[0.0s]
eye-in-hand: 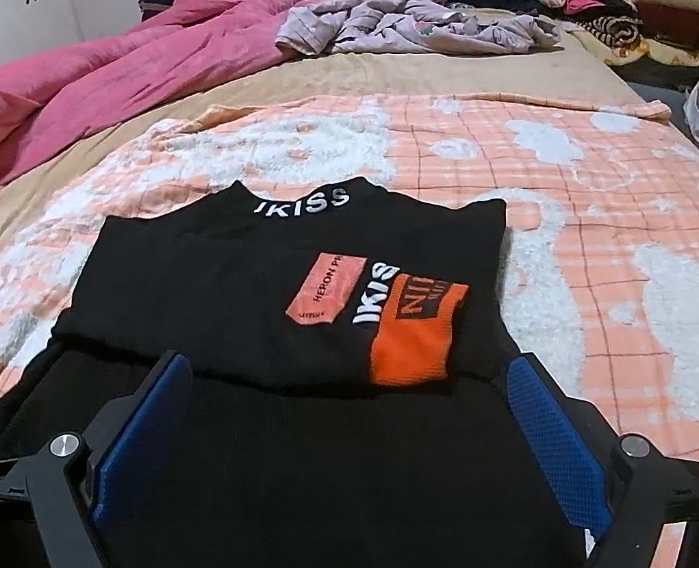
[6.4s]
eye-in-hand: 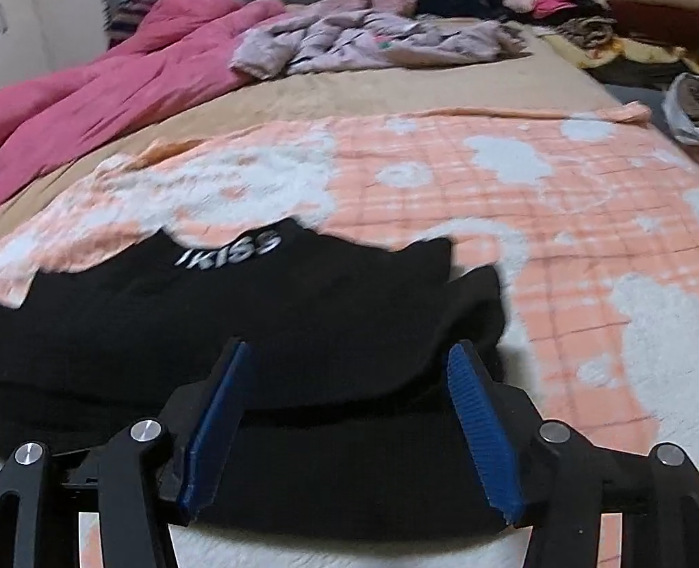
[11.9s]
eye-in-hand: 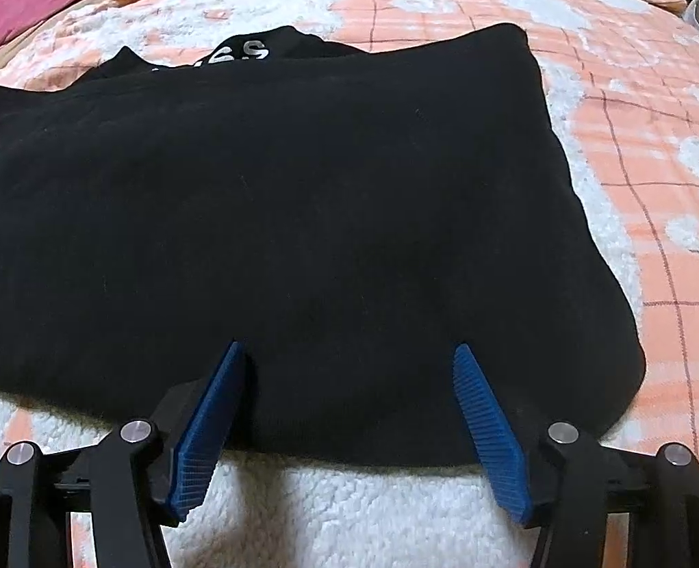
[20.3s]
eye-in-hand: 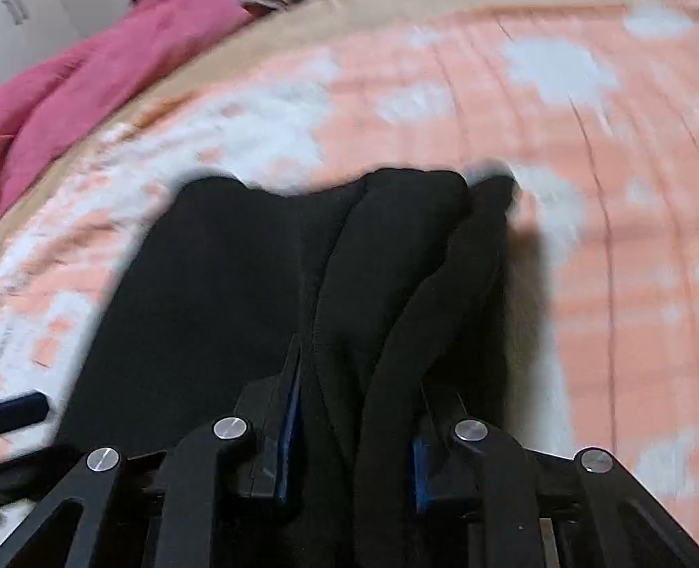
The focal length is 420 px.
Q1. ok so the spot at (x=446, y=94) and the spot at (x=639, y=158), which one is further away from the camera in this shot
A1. the spot at (x=446, y=94)

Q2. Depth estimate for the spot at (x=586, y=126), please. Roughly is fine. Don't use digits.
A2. nine inches

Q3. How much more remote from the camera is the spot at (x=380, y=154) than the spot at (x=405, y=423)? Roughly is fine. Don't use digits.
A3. seven inches

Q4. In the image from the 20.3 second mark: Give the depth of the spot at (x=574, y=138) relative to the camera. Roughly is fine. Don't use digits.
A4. nine inches

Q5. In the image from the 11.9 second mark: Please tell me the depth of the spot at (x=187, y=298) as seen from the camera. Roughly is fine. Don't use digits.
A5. five inches

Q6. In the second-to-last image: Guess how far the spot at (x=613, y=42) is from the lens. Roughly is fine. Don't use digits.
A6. eleven inches

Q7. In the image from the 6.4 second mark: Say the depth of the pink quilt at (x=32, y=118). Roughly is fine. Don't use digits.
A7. thirty inches

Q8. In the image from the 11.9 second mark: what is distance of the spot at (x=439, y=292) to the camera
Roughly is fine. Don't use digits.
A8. five inches

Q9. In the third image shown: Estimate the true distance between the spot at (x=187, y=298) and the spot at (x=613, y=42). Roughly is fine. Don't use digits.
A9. fifteen inches

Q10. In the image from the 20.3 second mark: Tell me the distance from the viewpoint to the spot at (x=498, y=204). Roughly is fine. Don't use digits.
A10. six inches

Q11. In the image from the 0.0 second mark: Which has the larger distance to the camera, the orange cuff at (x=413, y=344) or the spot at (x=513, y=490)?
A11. the orange cuff at (x=413, y=344)

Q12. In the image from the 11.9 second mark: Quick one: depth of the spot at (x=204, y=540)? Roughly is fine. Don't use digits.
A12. four inches

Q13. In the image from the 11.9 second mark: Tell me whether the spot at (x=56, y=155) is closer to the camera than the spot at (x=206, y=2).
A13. yes

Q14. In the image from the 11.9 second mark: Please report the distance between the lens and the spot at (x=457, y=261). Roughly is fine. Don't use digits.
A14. five inches

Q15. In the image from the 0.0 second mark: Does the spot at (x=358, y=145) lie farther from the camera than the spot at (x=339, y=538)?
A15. yes

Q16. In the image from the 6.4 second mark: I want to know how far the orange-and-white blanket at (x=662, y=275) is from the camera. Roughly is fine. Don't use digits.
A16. eleven inches

